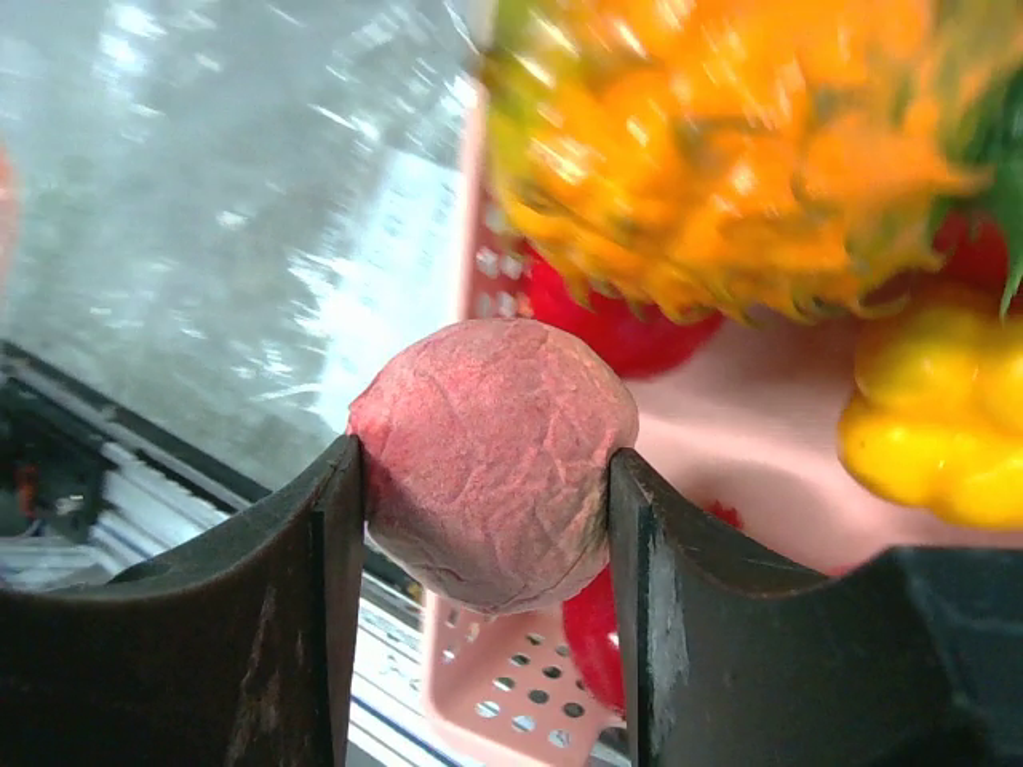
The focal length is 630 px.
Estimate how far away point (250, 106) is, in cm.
33.1
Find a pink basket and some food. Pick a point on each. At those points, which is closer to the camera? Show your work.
Pink basket: pixel (737, 424), depth: about 25.2 cm
Food: pixel (491, 424), depth: about 13.3 cm
Compare the depths: 13.3 < 25.2
Closer: food
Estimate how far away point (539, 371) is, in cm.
13.9
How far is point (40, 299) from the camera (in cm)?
42.2
